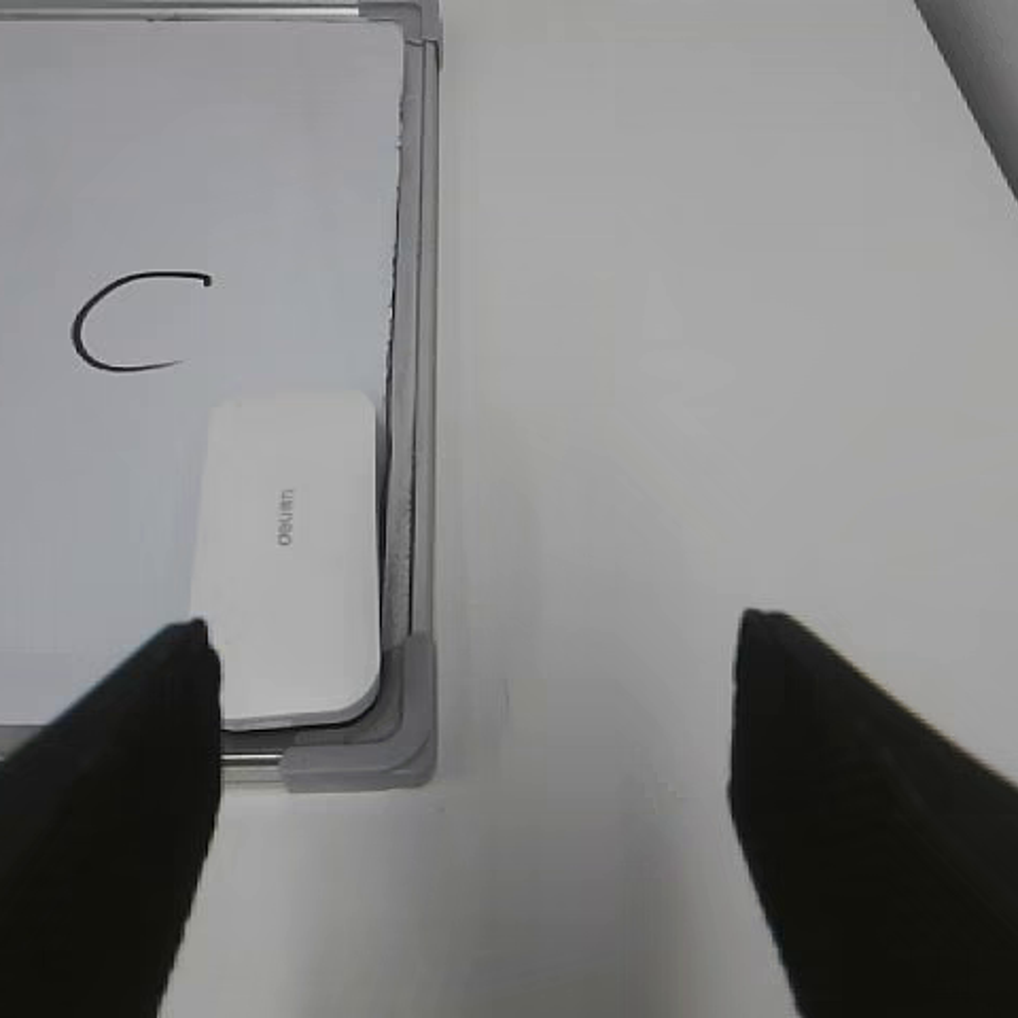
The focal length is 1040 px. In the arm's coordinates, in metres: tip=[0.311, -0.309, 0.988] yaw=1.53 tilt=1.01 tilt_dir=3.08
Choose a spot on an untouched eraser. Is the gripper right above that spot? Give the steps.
Untouched eraser: pixel (295, 556)
Spot straight below the gripper: (436, 970)
Error right in the image: about -0.049 m
Error up in the image: about 0.125 m
Image right, in the arm's axes = (cos(yaw), sin(yaw)) = (cos(1.53), sin(1.53)) = (0.041, 0.999)
Image up, in the arm's axes = (-sin(yaw), cos(yaw)) = (-0.999, 0.041)
Move = error right * image right + error up * image up = -0.049 * (0.041, 0.999) + 0.125 * (-0.999, 0.041) = (-0.127, -0.044) m
New position = tip + move = (0.311, -0.309) + (-0.127, -0.044) = (0.184, -0.353) m
Length of the move = sqrt((-0.127)^2 + (-0.044)^2) = 0.134 m
Lined up (within 0.02 m)? 0.134 >= 0.02, so no
